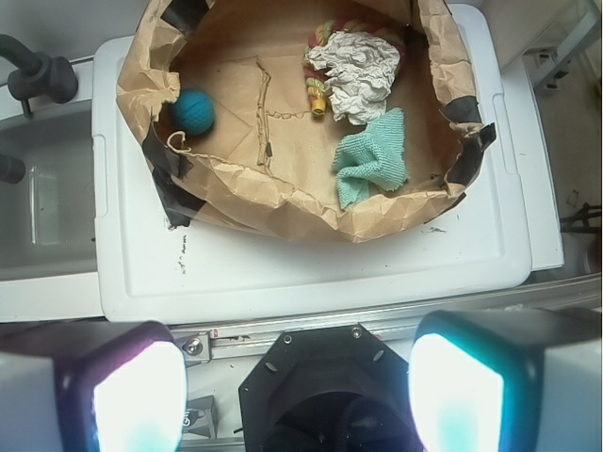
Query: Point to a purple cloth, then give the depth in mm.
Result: No purple cloth in view, so I can't say.
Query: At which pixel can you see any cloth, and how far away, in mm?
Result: (372, 160), 256 mm
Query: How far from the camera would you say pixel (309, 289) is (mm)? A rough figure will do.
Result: 291 mm
